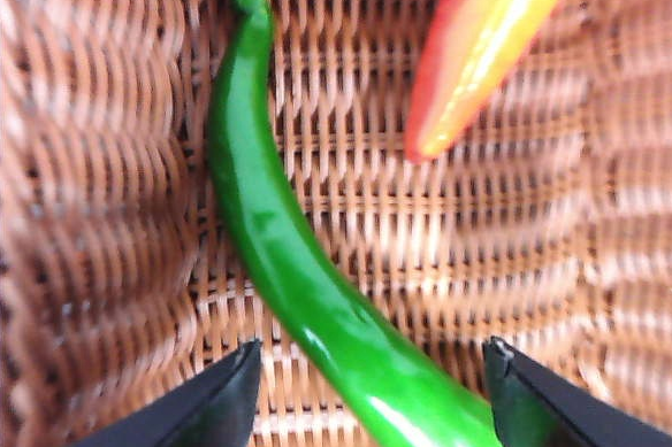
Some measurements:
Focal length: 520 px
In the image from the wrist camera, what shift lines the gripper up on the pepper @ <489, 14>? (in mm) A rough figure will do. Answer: right 33 mm; up 82 mm
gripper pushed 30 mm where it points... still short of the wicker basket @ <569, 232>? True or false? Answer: true
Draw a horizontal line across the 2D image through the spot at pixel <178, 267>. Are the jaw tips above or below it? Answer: below
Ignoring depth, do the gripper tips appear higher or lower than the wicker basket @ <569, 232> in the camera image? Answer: lower
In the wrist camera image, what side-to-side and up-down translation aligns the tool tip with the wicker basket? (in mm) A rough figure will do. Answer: right 69 mm; up 13 mm
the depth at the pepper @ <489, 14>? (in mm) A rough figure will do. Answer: about 148 mm
